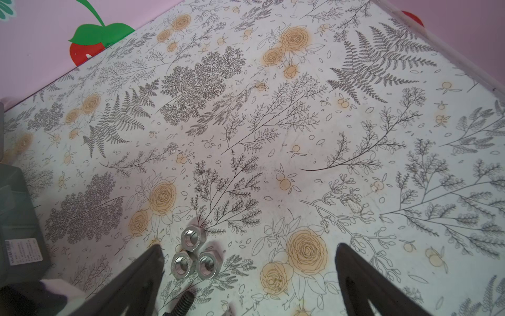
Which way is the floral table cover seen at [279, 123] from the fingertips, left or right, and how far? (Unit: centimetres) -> Something like 3.7 cm right.
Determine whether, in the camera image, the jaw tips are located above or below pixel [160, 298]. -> The jaw tips appear above pixel [160, 298] in the camera image.
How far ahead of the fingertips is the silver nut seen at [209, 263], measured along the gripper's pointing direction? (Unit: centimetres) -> 5.9 cm in the pointing direction.
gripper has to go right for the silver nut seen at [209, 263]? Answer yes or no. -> No.
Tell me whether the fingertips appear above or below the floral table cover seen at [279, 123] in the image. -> In the image, the fingertips are below the floral table cover seen at [279, 123].
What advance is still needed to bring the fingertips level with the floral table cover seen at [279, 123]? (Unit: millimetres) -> Roughly 160 mm.
